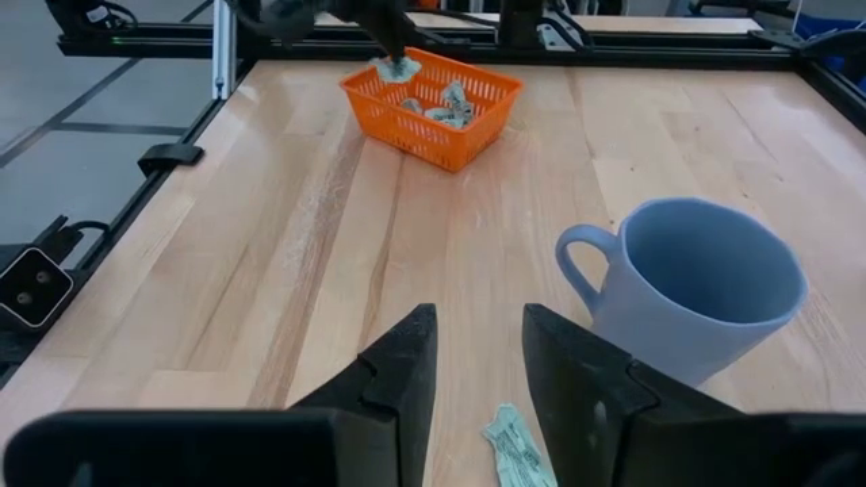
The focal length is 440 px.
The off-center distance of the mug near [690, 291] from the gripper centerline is 146 mm to the right.
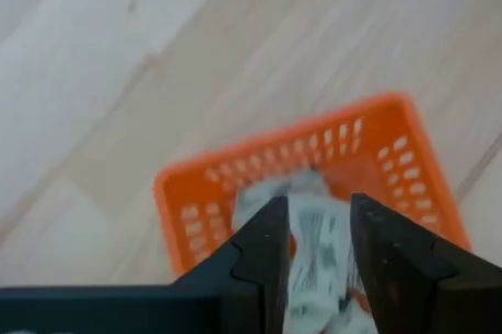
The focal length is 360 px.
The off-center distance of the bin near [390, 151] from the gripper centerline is 41 mm to the right.
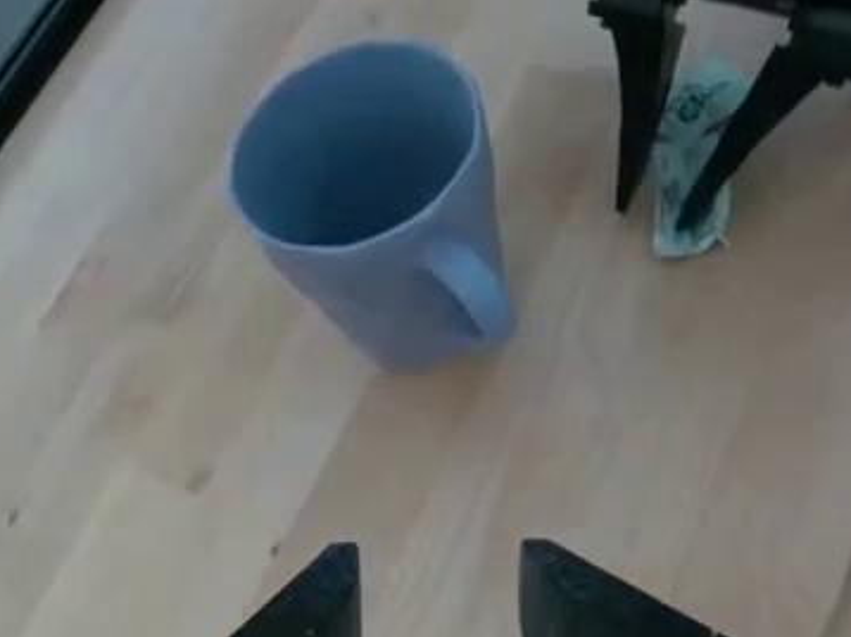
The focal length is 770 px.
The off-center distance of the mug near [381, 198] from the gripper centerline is 3 mm to the left.
